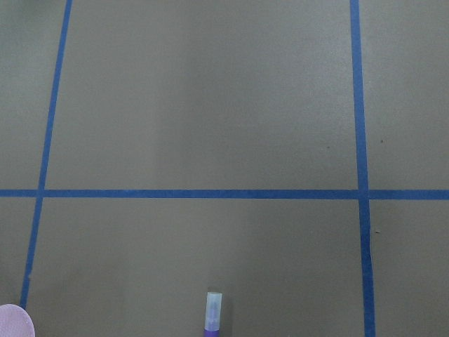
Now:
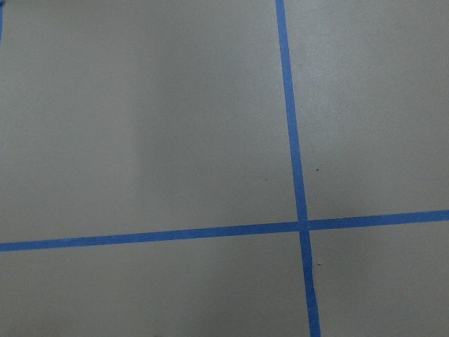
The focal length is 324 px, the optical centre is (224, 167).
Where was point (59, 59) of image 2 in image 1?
[129, 22]
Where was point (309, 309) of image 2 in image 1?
[364, 274]
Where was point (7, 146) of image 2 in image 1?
[76, 101]
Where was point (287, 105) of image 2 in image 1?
[354, 77]
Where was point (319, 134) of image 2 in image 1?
[385, 107]
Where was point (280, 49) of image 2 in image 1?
[351, 22]
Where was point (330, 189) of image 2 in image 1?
[393, 161]
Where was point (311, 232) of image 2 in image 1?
[370, 201]
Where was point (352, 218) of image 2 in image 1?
[414, 191]
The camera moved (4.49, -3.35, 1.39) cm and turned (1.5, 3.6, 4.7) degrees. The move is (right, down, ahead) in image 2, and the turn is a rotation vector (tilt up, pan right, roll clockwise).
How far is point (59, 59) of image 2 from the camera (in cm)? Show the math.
In image 1: (129, 22)
Lens distortion: small
With the camera's turn undone = (129, 22) rotated by (-1.5, -3.6, -4.7) degrees = (96, 38)
Parallax in x = 96 - 59 = 37 px
Pixels from centre = 96 - 224 = -128 px
Depth = (focal length * move right - pixels from centre * move ahead) / parallax = (324 * 4.49 - (-128) * 1.39) / 37 = (1454.76 - (-177.92)) / 37 = 1632.68 / 37 = 44.1 cm
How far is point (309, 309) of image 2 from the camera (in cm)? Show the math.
In image 1: (364, 274)
Lens distortion: small
With the camera's turn undone = (364, 274) rotated by (-1.5, -3.6, -4.7) degrees = (350, 270)
Parallax in x = 350 - 309 = 41 px
Pixels from centre = 350 - 224 = 126 px
Depth = (focal length * move right - pixels from centre * move ahead) / parallax = (324 * 4.49 - 126 * 1.39) / 41 = (1454.76 - 175.14) / 41 = 1279.62 / 41 = 31.2 cm
